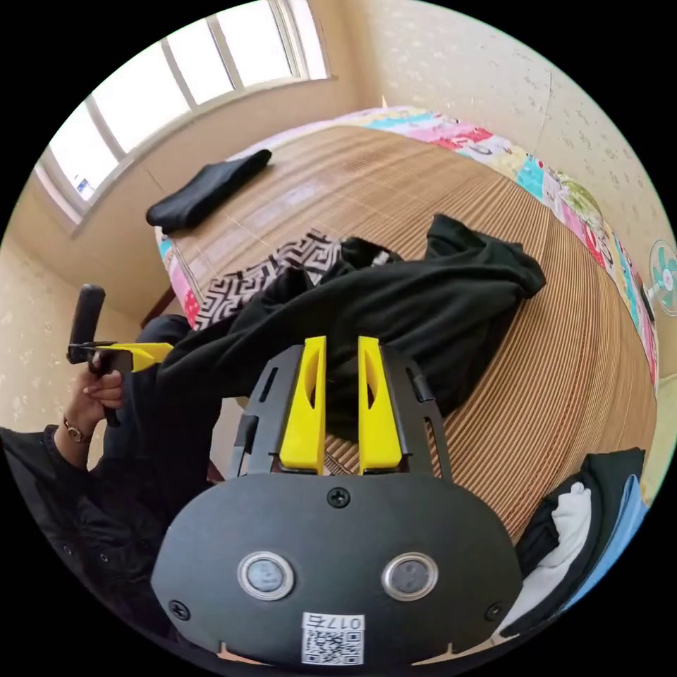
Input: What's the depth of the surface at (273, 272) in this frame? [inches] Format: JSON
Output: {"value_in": 9.4}
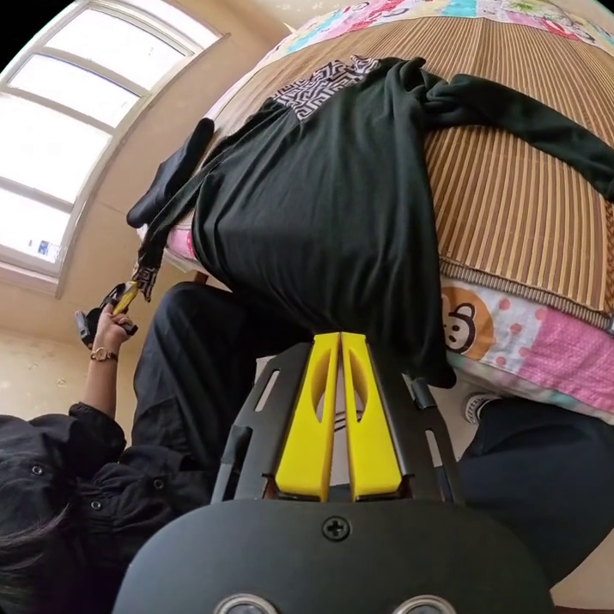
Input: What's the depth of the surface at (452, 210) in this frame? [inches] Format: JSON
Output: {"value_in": 7.4}
